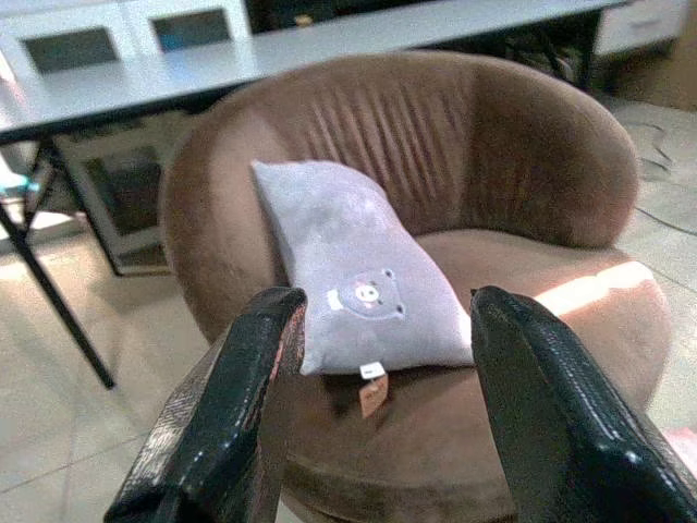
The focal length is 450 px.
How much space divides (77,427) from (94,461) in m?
0.137

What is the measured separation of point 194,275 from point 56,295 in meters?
0.630

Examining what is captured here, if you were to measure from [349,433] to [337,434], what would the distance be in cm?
1.7

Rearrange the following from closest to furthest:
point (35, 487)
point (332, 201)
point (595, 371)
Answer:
1. point (595, 371)
2. point (332, 201)
3. point (35, 487)

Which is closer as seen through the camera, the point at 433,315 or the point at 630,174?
the point at 433,315

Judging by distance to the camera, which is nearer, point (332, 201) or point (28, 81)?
point (332, 201)

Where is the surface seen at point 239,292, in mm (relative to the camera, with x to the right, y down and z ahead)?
(-165, 45, 647)

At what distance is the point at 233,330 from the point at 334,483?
1.952 feet

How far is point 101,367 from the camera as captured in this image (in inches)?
46.82

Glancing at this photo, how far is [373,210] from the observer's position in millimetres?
666

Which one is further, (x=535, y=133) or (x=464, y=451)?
(x=535, y=133)

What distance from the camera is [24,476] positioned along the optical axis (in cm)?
104.0

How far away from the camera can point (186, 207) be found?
661 millimetres

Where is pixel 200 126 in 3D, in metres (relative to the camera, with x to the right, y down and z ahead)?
(-0.267, -0.238, 0.782)

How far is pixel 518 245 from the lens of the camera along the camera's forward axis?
0.915 metres

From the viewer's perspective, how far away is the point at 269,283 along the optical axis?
0.682 m

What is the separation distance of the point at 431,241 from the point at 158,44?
1.090m

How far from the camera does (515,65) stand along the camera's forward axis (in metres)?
0.925

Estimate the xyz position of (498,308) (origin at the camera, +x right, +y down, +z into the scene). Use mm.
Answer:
(30, 10, 90)

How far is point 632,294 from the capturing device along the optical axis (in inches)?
30.12

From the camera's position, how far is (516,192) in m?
0.915

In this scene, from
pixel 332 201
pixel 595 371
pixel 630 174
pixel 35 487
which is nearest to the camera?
pixel 595 371

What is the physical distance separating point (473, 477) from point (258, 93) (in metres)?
0.744
